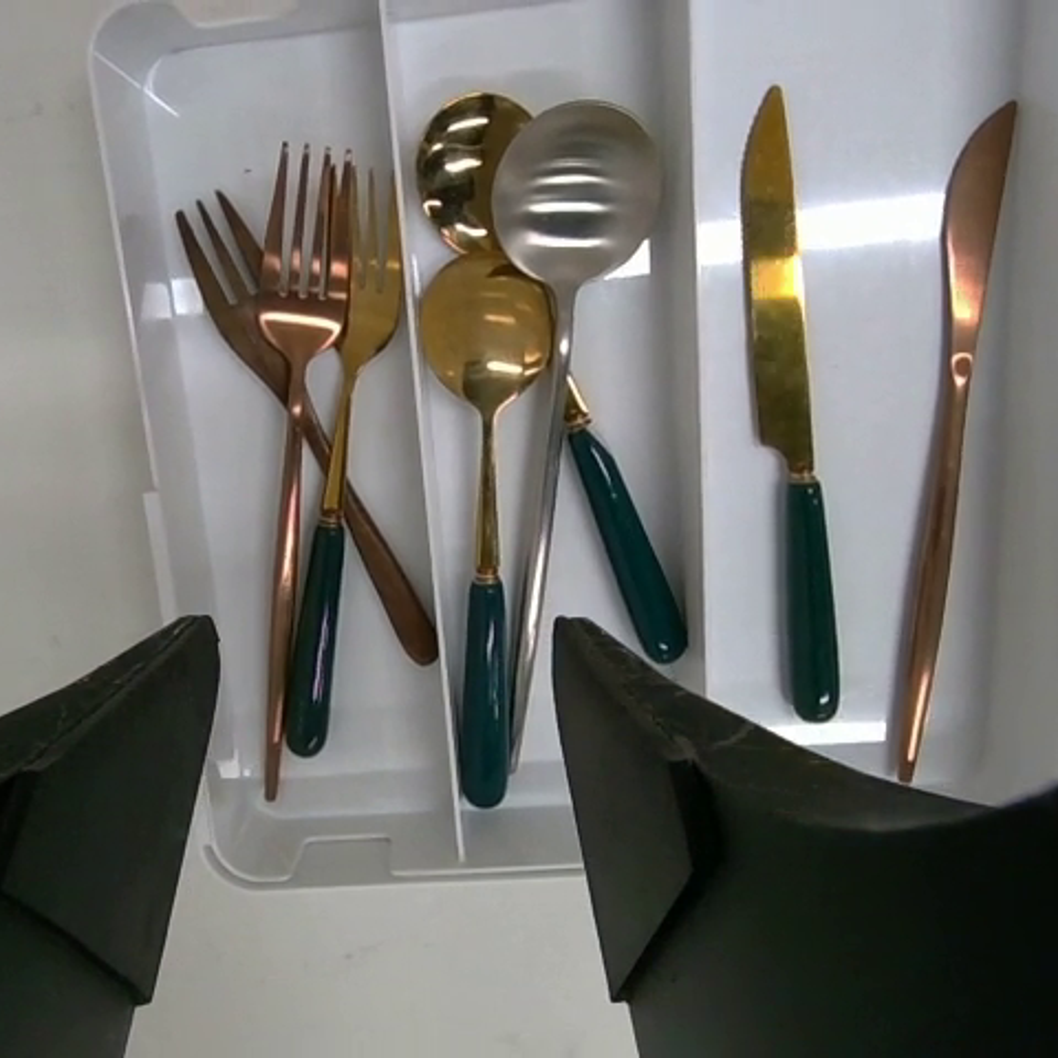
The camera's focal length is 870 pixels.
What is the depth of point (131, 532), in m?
0.299
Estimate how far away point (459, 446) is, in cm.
27.8
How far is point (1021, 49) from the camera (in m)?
0.244
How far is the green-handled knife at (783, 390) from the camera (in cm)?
27.2
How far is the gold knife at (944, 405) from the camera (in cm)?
26.6
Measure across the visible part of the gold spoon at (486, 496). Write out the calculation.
Actual size ~ 18.2 cm
Edge pixels: (486, 252), (486, 805)
Size in the image = 805 - 252 = 553 px
